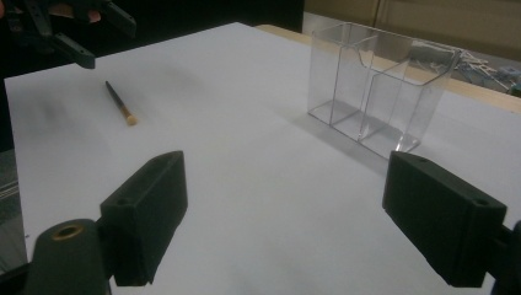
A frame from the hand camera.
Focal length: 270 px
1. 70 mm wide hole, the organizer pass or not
no
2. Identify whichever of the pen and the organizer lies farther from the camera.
pen
